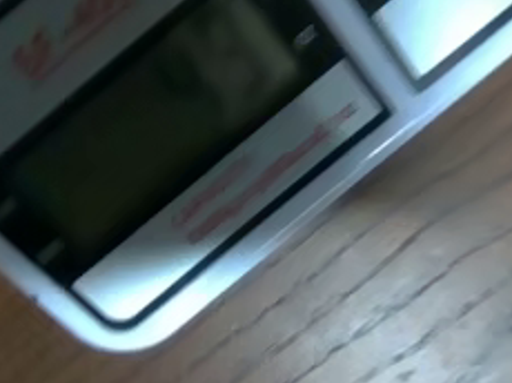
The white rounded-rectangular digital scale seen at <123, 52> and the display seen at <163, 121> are 0.5 inches apart.
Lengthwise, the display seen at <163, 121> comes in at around 2.0 inches.
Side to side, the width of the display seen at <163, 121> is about 0.9 inches.
